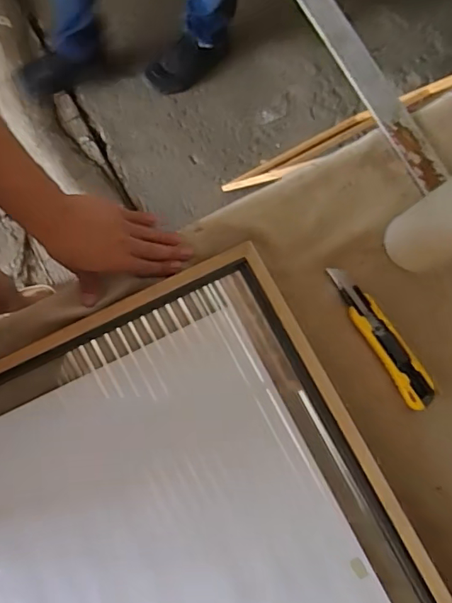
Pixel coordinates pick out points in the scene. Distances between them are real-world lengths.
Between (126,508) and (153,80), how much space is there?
1257mm

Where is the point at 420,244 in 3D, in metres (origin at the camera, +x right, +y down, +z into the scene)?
(0.188, -0.056, 0.541)

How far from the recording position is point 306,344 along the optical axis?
21.37 inches

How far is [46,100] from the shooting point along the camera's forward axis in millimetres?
1352

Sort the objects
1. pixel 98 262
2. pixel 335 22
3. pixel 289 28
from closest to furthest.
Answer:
pixel 98 262
pixel 335 22
pixel 289 28

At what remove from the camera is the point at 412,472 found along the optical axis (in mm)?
546

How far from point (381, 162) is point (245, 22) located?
3.543 feet

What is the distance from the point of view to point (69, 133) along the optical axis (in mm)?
1366

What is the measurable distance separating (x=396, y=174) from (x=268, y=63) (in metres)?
1.038

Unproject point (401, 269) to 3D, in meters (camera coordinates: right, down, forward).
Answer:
(0.186, -0.033, 0.591)

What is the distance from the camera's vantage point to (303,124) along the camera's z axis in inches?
59.18

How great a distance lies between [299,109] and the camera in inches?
59.48

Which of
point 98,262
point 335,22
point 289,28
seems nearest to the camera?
point 98,262

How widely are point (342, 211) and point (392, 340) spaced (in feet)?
0.511

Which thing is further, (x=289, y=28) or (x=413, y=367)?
(x=289, y=28)

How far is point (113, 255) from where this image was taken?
0.497 metres

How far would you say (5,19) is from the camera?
1387 mm

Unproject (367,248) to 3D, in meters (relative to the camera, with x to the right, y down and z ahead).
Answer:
(0.152, -0.057, 0.594)

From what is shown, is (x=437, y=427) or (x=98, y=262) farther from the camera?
(x=437, y=427)

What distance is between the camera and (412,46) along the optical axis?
1.590 m

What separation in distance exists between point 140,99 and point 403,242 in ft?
3.650

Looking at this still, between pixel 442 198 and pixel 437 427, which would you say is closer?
pixel 442 198

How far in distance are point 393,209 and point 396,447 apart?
10.49 inches
